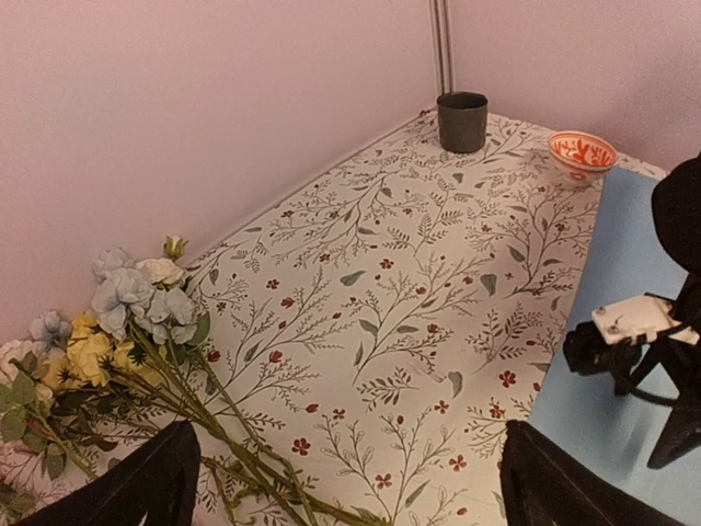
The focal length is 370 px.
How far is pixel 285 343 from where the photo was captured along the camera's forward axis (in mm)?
387

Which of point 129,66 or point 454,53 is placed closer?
point 129,66

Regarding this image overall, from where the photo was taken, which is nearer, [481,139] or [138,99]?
[138,99]

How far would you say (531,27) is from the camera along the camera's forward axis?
0.582 metres

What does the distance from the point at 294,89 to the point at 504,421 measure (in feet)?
1.755

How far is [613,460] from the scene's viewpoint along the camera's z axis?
0.749 ft

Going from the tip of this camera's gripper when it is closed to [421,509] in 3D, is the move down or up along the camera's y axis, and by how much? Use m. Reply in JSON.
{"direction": "down", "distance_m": 0.144}

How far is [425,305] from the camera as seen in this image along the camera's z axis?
39.3cm

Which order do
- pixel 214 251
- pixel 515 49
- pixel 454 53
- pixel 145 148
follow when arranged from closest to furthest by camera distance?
pixel 145 148, pixel 214 251, pixel 515 49, pixel 454 53

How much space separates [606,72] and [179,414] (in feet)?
2.794

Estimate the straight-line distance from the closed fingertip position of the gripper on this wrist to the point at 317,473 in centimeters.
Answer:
22.8

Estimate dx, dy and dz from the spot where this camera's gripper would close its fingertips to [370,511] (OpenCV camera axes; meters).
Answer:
(0.018, 0.148, 0.155)

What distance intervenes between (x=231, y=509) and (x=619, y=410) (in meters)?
0.354

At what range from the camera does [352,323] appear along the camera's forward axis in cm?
39.3

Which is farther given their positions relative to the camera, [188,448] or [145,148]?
[145,148]

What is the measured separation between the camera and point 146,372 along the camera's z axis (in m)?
0.371

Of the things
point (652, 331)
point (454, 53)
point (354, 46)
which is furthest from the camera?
point (454, 53)

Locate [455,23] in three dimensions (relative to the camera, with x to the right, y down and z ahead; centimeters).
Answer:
(24.1, -52.3, 69.8)

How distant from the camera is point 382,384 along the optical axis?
1.097 ft

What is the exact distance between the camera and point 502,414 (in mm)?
288

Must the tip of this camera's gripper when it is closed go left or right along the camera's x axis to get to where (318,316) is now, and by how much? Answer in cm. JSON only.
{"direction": "left", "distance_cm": 3.2}

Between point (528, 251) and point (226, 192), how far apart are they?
1.415 feet

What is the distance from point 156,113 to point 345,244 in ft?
1.003

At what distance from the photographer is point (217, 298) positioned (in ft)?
1.491

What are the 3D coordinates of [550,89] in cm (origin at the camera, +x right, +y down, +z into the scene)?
(41.7, -34.6, 63.6)

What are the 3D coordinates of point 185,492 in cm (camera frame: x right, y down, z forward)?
(-4.4, 6.4, 8.2)

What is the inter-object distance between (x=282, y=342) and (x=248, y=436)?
0.110 meters
